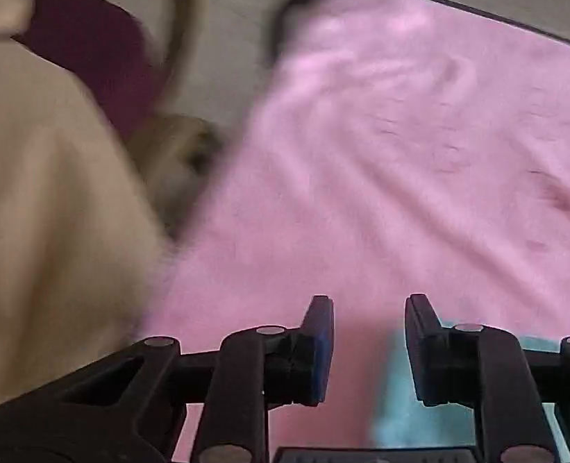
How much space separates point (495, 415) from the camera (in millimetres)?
70

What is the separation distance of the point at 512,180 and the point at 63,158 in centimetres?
23.8

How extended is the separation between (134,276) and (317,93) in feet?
0.589

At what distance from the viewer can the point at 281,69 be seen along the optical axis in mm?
332

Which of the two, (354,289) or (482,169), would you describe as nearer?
(354,289)

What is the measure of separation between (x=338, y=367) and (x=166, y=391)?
13.5cm

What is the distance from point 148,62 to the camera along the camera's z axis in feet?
0.942

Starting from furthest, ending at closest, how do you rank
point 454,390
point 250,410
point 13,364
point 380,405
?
1. point 380,405
2. point 13,364
3. point 454,390
4. point 250,410

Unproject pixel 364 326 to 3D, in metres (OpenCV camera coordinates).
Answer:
(0.035, 0.043, 0.226)

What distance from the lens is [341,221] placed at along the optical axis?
10.25 inches

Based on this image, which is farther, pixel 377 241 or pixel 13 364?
pixel 377 241

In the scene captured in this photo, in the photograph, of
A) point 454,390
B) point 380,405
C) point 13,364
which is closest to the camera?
point 454,390

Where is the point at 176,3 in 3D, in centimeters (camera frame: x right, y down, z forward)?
(-7.6, -14.6, 31.0)

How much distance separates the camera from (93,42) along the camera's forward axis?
0.900ft

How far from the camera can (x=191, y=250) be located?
9.77 inches

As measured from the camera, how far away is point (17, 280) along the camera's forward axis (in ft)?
0.569

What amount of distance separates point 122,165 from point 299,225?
9.4 cm

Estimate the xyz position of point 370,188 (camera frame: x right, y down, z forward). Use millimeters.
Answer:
(46, -23, 273)

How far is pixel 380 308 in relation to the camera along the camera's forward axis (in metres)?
0.232

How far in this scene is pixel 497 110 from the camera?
315 millimetres

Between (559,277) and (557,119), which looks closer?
(559,277)

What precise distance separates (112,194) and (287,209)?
0.314ft

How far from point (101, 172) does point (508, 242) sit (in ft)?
0.661
